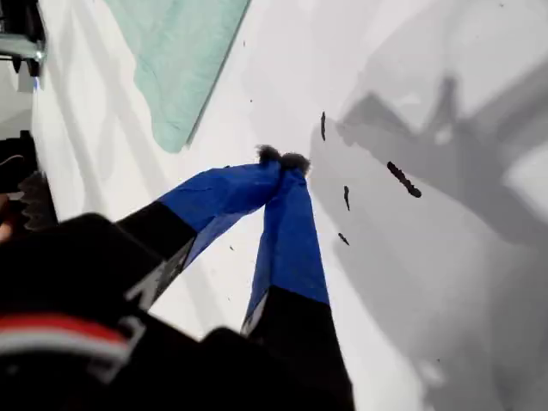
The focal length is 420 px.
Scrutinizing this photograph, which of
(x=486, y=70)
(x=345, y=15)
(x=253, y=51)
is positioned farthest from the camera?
(x=253, y=51)

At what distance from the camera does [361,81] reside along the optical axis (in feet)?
0.536

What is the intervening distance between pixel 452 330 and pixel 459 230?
1.49 inches

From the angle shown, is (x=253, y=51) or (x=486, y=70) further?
(x=253, y=51)

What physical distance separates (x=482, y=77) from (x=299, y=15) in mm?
88

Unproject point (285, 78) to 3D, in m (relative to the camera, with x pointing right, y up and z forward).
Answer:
(0.005, 0.060, 0.198)

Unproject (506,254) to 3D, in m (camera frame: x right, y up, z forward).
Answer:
(0.072, -0.015, 0.133)

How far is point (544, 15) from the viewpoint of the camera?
11.3cm

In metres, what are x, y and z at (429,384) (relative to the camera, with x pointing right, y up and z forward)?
(0.060, -0.069, 0.165)

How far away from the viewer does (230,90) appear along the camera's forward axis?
23.5 cm

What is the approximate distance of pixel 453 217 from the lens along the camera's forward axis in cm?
14.4

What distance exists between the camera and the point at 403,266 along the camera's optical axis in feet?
0.537

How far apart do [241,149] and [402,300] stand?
0.119 metres

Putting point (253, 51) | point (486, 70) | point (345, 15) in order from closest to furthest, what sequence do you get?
point (486, 70)
point (345, 15)
point (253, 51)

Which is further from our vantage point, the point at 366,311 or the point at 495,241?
the point at 366,311

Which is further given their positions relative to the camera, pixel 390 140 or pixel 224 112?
pixel 224 112

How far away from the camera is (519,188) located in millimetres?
126

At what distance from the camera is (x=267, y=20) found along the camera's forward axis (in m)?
0.201

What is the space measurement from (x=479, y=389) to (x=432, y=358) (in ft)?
0.060

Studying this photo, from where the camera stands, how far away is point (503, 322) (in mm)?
138

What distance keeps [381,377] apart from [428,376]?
0.024 metres

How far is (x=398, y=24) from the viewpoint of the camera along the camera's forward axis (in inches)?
5.78

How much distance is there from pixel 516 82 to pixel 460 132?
0.021m
